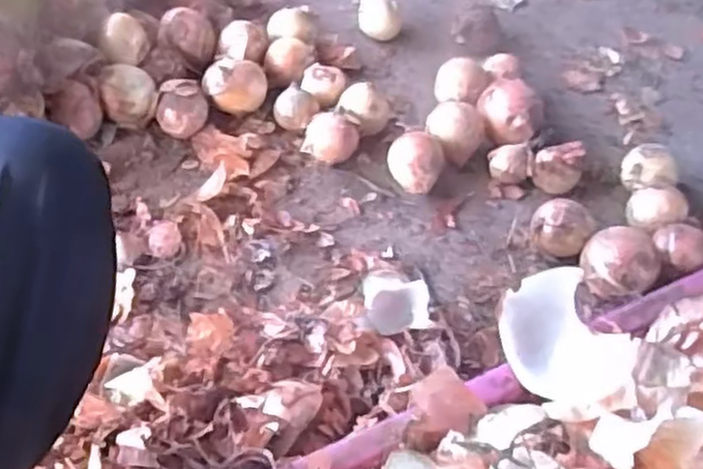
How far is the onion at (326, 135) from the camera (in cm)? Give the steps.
Endpoints: (303, 139), (360, 139)
True span ≈ 6.9 cm
Apparent span = 360 − 303 = 57 px
Focal length ≈ 750 px
Depth = focal length × true span ÷ apparent span = 750 × 6.9 ÷ 57 = 90.8 cm
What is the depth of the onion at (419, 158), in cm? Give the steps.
Endpoints: (415, 130), (415, 194)
True span ≈ 7.6 cm
Apparent span = 194 − 130 = 64 px
Depth = focal length × true span ÷ apparent span = 750 × 7.6 ÷ 64 = 89.1 cm
